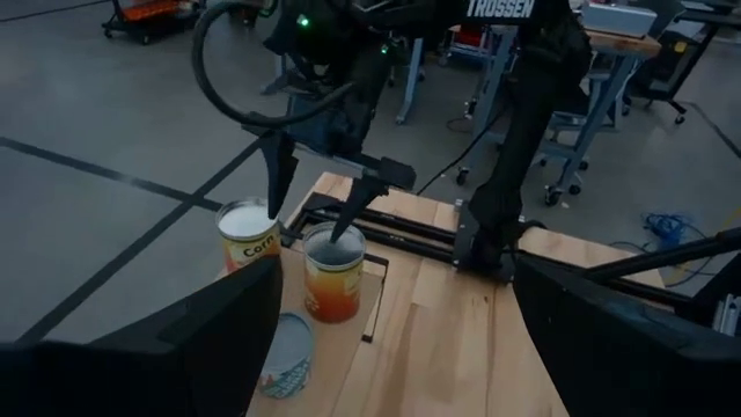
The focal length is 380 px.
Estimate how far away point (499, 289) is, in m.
0.698
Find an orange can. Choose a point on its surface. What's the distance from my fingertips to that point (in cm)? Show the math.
Where the fingertips would meet: pixel (407, 278), depth ≈ 11.0 cm
Orange can: pixel (334, 272), depth ≈ 38.0 cm
Forward = object depth − fingertip depth = 38.0 − 11.0 = 27.0 cm
Right of the fingertips ≈ -4.9 cm
Down from the fingertips ≈ 4.2 cm
Straight-line distance = √(forward² + right² + down²) = √(27.0² + (-4.9)² + 4.2²) = 27.8 cm
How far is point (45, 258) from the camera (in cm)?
169.9
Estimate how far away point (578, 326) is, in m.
0.081
